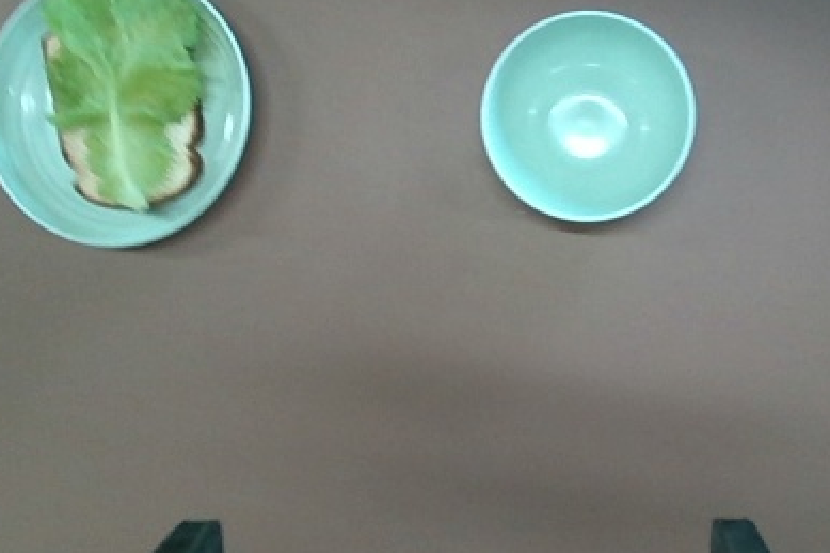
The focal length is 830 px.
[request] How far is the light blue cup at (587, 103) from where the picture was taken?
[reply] About 56.5 centimetres
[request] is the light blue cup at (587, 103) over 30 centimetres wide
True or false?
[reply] False
